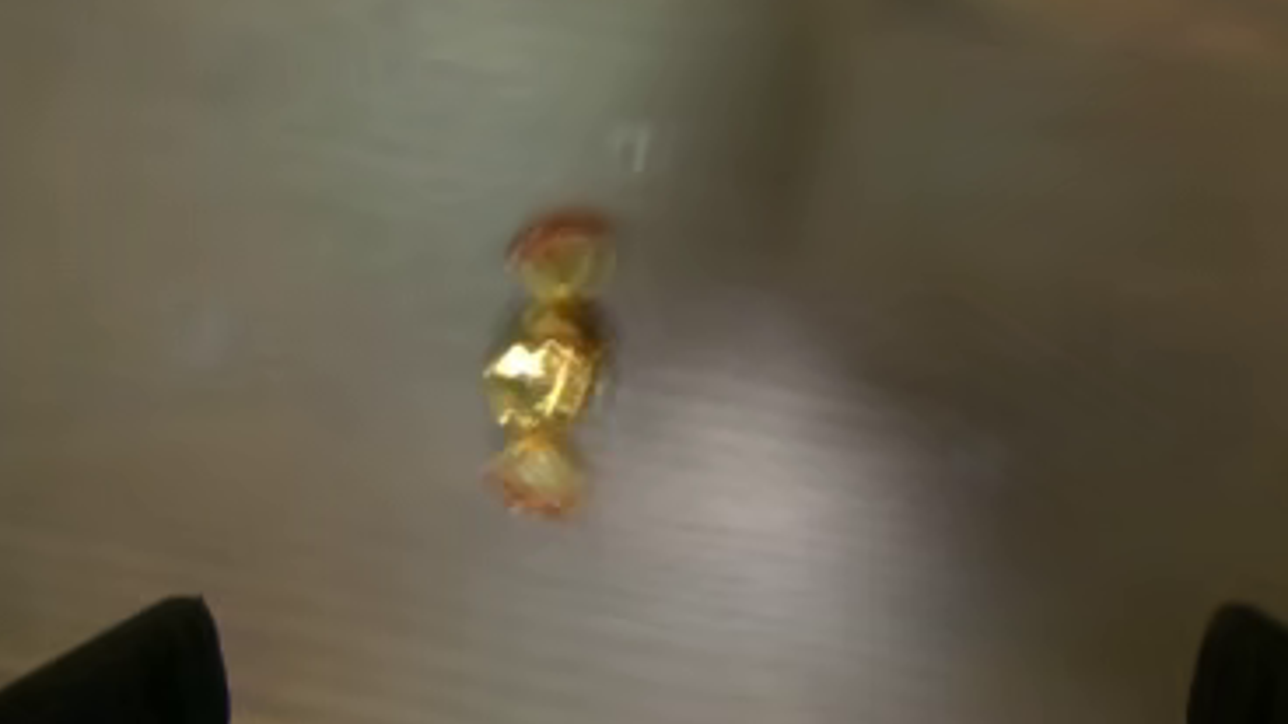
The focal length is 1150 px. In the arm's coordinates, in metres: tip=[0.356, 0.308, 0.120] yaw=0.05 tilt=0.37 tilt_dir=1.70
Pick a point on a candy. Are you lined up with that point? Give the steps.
Candy: at (544, 362)
Going straight down, the gripper lands at: (748, 317)
Gap right in the image ~ -0.039 m
Gap up in the image ~ -0.008 m
Image right, in the arm's axes = (cos(yaw), sin(yaw)) = (cos(0.05), sin(0.05)) = (0.999, 0.050)
Image up, in the arm's axes = (-sin(yaw), cos(yaw)) = (-0.050, 0.999)
Move = gap right * image right + gap up * image up = -0.039 * (0.999, 0.050) + (-0.008) * (-0.050, 0.999) = (-0.039, -0.010) m
Goal = tip + move = (0.356, 0.308) + (-0.039, -0.010) = (0.317, 0.298) m
Length of the move = sqrt((-0.039)**2 + (-0.010)**2) = 0.040 m
Lined up (within 0.02 m)? 0.040 >= 0.02, so no
